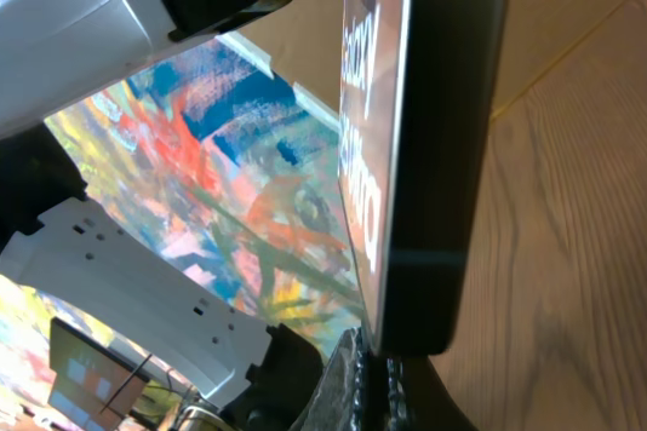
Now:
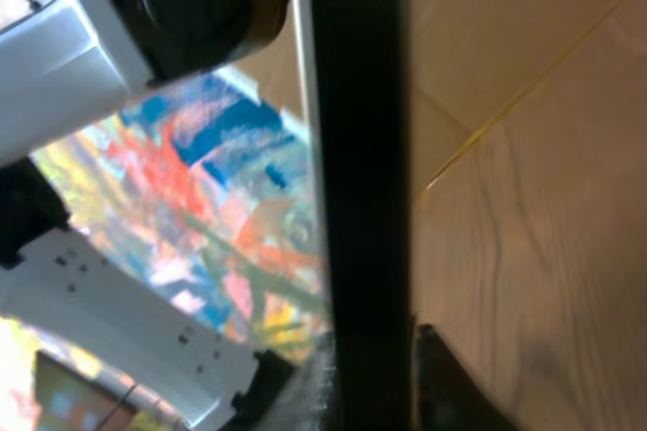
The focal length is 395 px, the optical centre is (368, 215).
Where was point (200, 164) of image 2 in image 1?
[211, 138]
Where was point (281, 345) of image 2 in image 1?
[289, 321]
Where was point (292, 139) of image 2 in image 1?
[305, 115]
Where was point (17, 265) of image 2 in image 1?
[36, 231]
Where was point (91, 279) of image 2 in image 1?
[108, 247]
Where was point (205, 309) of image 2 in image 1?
[215, 283]
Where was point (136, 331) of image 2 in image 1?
[151, 303]
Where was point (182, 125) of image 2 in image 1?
[193, 98]
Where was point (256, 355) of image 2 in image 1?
[268, 330]
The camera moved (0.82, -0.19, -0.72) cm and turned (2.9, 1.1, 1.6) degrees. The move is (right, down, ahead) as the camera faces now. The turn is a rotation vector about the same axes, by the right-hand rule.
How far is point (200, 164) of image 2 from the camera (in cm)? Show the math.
Match in image 1: (211, 138)
Lens distortion: small
Corrected for the turn = (211, 138) rotated by (-2.9, -1.1, -1.6) degrees = (202, 163)
Parallax in x = 202 - 200 = 2 px, too small to triangulate
Estimated depth: about 92.6 cm
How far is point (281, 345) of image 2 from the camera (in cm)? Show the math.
Match in image 1: (289, 321)
Lens distortion: small
Corrected for the turn = (289, 321) rotated by (-2.9, -1.1, -1.6) degrees = (283, 346)
Parallax in x = 283 - 281 = 2 px, too small to triangulate
Estimated depth: about 129.8 cm
